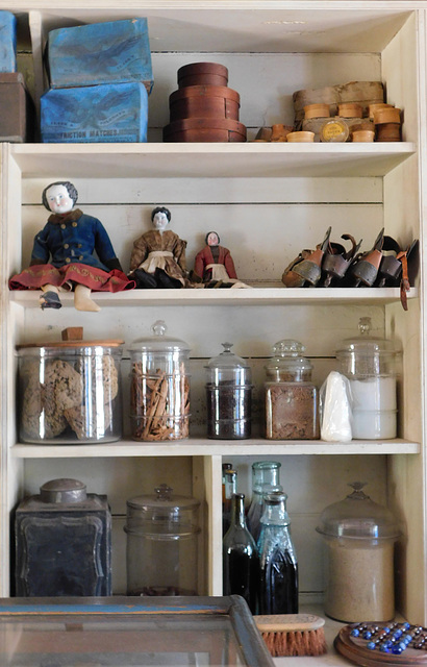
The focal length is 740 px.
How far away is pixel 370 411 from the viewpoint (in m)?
1.55

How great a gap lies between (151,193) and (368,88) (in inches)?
21.6

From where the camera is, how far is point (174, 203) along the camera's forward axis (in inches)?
67.5

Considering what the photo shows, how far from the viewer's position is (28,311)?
1.69 metres

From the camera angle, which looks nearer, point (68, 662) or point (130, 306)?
point (68, 662)

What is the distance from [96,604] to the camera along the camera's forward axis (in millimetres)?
704

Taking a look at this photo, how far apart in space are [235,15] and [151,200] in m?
0.44

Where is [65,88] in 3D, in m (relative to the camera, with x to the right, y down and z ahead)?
(-0.31, -0.51, 1.53)

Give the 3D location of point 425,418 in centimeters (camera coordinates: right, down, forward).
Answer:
(42, 17, 147)

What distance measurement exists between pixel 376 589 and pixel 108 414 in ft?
2.13

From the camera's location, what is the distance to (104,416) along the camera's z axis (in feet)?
4.93

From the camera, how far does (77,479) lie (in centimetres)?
164

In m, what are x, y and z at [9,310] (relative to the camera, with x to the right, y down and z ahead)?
(-0.41, -0.05, 1.49)

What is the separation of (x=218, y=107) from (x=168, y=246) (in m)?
0.31

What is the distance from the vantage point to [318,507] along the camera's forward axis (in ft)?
5.60

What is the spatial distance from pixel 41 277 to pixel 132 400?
320 millimetres

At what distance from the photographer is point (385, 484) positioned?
5.62 ft

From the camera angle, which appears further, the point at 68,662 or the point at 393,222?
the point at 393,222

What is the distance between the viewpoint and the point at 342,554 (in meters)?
1.50

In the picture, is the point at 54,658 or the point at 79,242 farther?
the point at 79,242

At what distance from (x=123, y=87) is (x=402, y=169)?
0.61 metres
